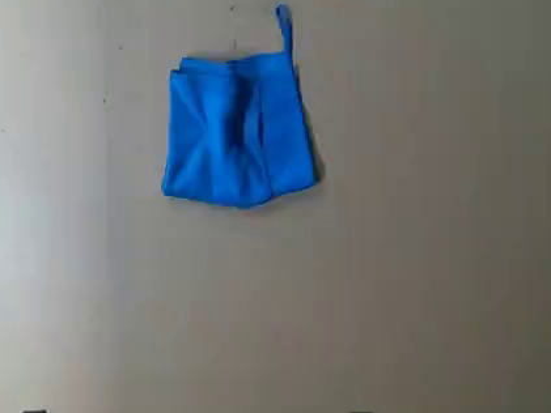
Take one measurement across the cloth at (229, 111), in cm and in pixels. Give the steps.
Physical size ≈ 13.6 cm
Opposite edges: (170, 121), (299, 100)
Apparent size = √((299 − 170)² + (121 − 100)²) = 131 px
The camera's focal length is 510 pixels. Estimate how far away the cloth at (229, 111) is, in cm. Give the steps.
Distance = focal length × physical size / apparent size = 510 × 13.6 / 131 = 52.9 cm
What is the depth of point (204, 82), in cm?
50.6
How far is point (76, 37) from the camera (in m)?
0.517
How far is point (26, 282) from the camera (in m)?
0.584
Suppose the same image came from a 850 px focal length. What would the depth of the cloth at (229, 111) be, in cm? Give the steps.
Distance = focal length × physical size / apparent size = 850 × 13.6 / 131 = 88.2 cm
